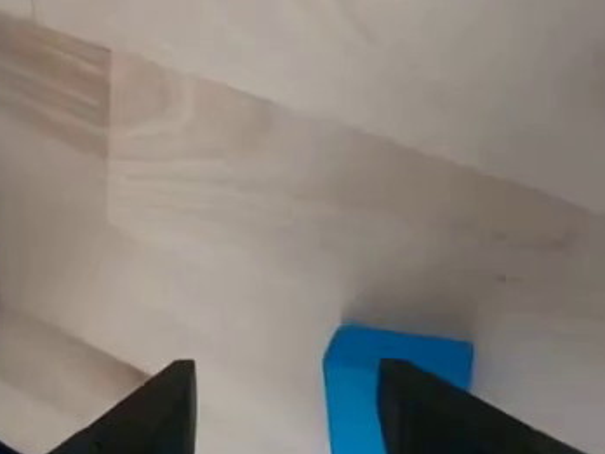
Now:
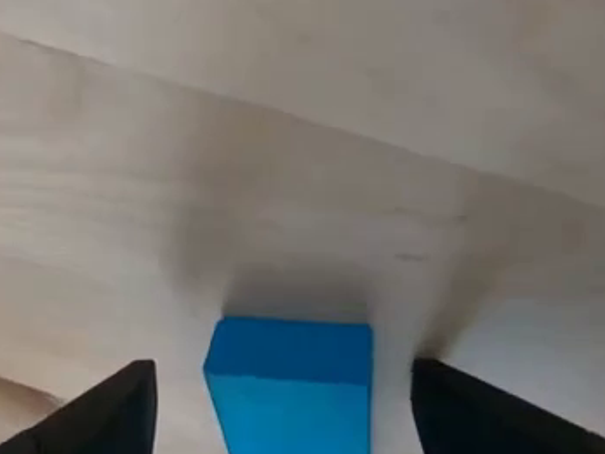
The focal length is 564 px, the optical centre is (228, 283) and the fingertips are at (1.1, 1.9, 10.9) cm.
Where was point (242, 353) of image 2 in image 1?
[353, 360]
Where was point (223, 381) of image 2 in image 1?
[336, 387]
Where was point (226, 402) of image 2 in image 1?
[336, 407]
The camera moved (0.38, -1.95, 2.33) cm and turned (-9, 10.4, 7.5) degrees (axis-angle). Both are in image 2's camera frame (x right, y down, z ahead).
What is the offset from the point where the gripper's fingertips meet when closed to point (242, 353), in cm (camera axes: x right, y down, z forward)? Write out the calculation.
Match in image 1: (353, 360)
Lens distortion: small
Corrected for the turn = (353, 360) rotated by (9, -10.4, -7.5) degrees = (251, 260)
Shift in y = 260 - 353 = -93 px
Pixels from centre = 260 - 283 = -23 px
Depth = (focal length × move down - pixels from centre × move ahead) / shift = (564 × (-1.95) - (-23) × 2.33) / (-93) = (-1099.8 - (-53.59)) / (-93) = -1046.21 / (-93) = 11.2 cm
Right of the camera = (x - centre x) × depth / focal length = (242 - 228) × 11.2 / 564 = 0.3 cm
Down from the camera = (y - centre y) × depth / focal length = (353 - 283) × 11.2 / 564 = 1.4 cm
Offset = (right, down, depth) - fingertips = (0.3, 1.4, 11.2) - (1.1, 1.9, 10.9) = (-0.8, -0.5, 0.3) cm
If I closed now, would that point be between the fingertips? maybe
